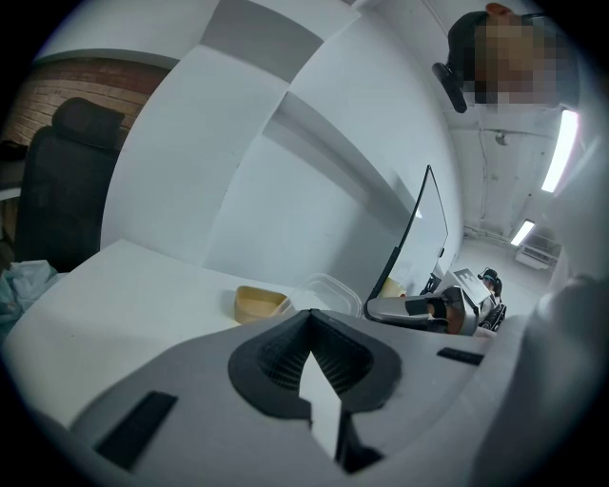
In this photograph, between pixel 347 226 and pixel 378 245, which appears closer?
pixel 347 226

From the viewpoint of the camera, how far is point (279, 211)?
2.227 ft

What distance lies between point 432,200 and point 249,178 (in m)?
1.131

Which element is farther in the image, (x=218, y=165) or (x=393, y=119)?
(x=393, y=119)

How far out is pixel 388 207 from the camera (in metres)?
1.041

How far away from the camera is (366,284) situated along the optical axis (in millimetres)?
1204

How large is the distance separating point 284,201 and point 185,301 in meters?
0.564

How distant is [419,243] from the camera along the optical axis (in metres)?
0.822

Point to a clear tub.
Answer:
(331, 289)

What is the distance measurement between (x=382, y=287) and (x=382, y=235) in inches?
20.96

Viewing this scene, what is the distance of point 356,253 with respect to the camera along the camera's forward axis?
1.014m

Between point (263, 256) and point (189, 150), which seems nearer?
point (189, 150)

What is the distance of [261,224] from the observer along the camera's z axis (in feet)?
2.159

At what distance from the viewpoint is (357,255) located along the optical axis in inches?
40.23

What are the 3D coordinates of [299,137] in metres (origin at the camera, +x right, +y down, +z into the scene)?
(-0.030, -0.508, 0.608)

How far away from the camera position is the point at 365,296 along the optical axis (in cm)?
126.4

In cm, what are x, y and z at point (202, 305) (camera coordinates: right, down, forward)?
(-24.3, 15.1, 27.9)

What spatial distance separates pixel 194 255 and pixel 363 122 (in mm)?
927
